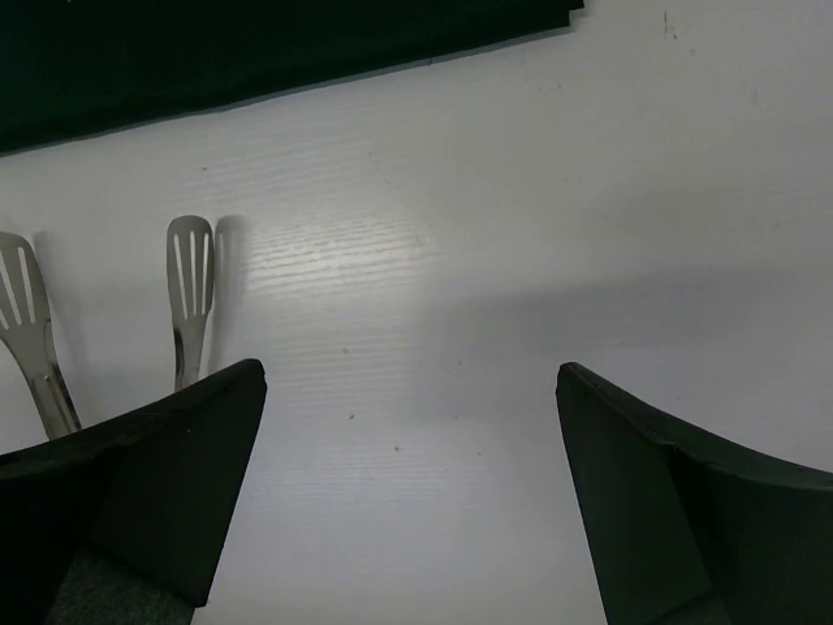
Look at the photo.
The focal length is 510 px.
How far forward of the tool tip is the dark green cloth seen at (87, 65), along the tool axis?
around 19.5 cm
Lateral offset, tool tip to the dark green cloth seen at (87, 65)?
left 18.1 cm
